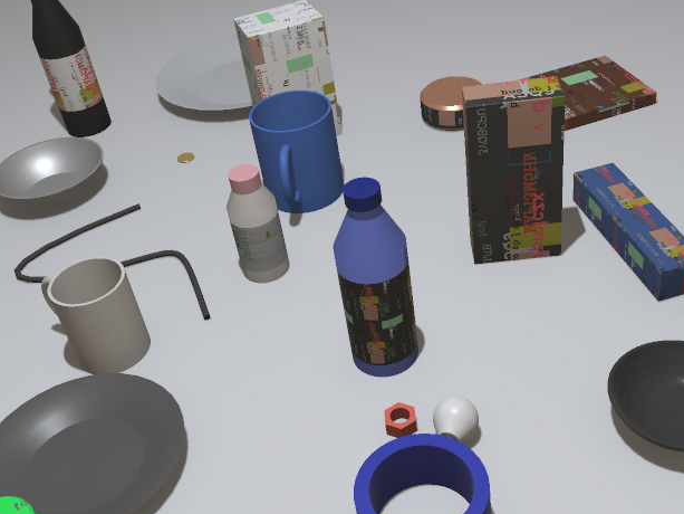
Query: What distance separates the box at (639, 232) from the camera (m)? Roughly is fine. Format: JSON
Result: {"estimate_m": 0.84}
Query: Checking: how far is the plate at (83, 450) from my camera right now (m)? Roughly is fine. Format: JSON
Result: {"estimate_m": 0.76}
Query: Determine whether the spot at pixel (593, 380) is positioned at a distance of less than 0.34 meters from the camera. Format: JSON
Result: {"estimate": false}
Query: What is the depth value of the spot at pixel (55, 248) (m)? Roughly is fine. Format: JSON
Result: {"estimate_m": 1.01}
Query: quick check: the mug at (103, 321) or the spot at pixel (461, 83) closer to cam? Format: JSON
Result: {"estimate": "mug at (103, 321)"}
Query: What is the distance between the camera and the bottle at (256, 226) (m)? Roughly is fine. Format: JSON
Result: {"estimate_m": 0.87}
